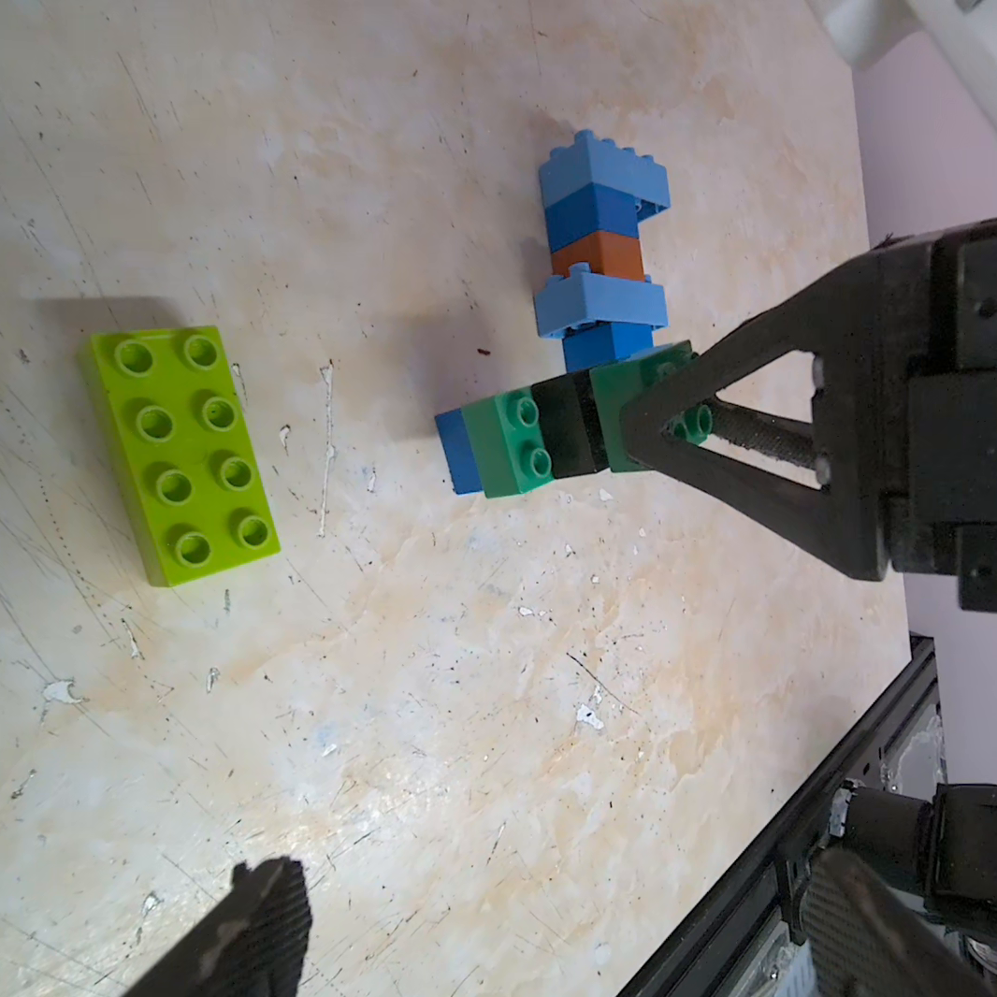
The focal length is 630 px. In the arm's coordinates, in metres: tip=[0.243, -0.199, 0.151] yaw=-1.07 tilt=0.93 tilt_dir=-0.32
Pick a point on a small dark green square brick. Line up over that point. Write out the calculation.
Small dark green square brick: at (497, 418)
Where the gripper would land: (235, 753)
Offset right in the image: about 0.056 m
Offset up in the image: about 0.099 m
Image right, in the arm's axes = (cos(yaw), sin(yaw)) = (cos(-1.07), sin(-1.07)) = (0.480, -0.877)
Image up, in the arm's axes = (-sin(yaw), cos(yaw)) = (0.877, 0.480)
Move = offset right * image right + offset up * image up = 0.056 * (0.480, -0.877) + 0.099 * (0.877, 0.480) = (0.114, -0.002) m
New position = tip + move = (0.243, -0.199) + (0.114, -0.002) = (0.357, -0.201) m
Distance to move = sqrt(0.114^2 + (-0.002)^2) = 0.114 m
Lined up already (within 0.02 m)? 0.114 >= 0.02, so no
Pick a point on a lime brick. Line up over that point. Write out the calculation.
Lime brick: at (160, 376)
Where the gripper would land: (235, 753)
Offset right in the image: about -0.032 m
Offset up in the image: about 0.098 m
Image right, in the arm's axes = (cos(yaw), sin(yaw)) = (cos(-1.07), sin(-1.07)) = (0.480, -0.877)
Image up, in the arm's axes = (-sin(yaw), cos(yaw)) = (0.877, 0.480)
Move = offset right * image right + offset up * image up = -0.032 * (0.480, -0.877) + 0.098 * (0.877, 0.480) = (0.071, 0.075) m
New position = tip + move = (0.243, -0.199) + (0.071, 0.075) = (0.314, -0.124) m
Distance to move = sqrt(0.071^2 + 0.075^2) = 0.103 m
Lined up already (within 0.02 m)? 0.103 >= 0.02, so no
